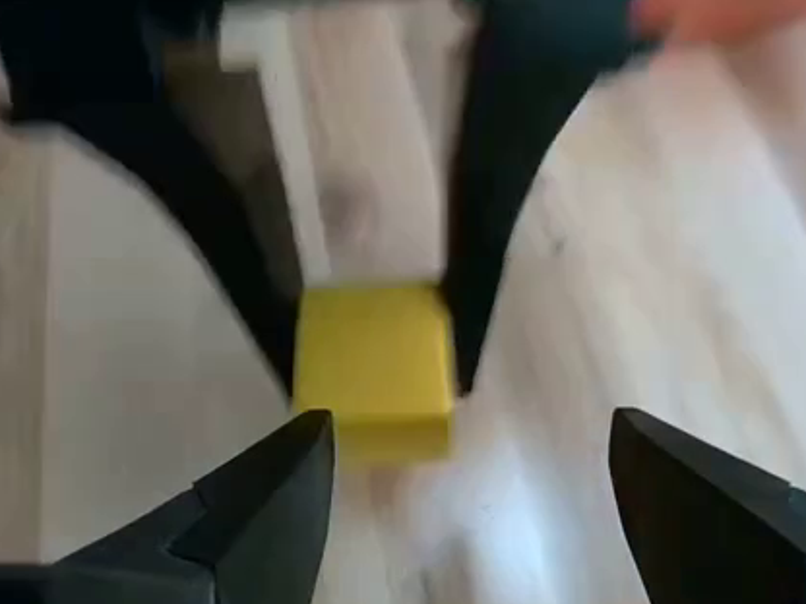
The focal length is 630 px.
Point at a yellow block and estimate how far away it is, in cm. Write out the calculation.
Position in the image: (372, 368)
Edges: (369, 287), (377, 461)
Apparent size = √((377 − 369)² + (461 − 287)²) = 174 px
Physical size ≈ 3.5 cm
Depth = focal length × physical size ÷ apparent size = 630 × 3.5 ÷ 174 = 12.7 cm
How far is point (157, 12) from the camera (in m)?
0.093
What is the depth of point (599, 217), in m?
0.219
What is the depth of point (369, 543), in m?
0.167
